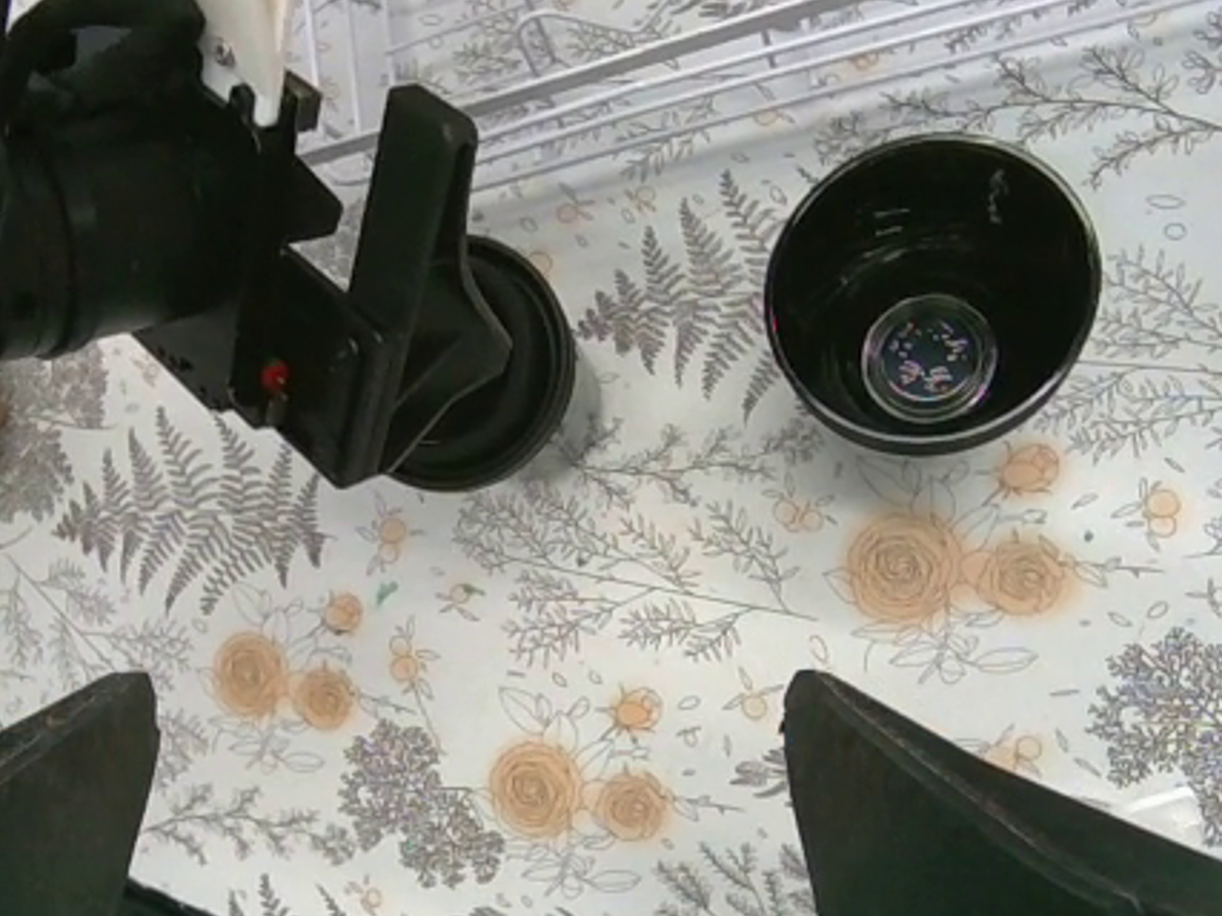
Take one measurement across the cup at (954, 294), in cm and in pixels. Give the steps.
Real size ≈ 8.9 cm
Edges: (765, 294), (1097, 294)
Apparent size = 1097 - 765 = 332 px
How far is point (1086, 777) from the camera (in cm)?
39.6
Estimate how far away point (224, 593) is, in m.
0.533
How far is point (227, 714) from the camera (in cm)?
53.0
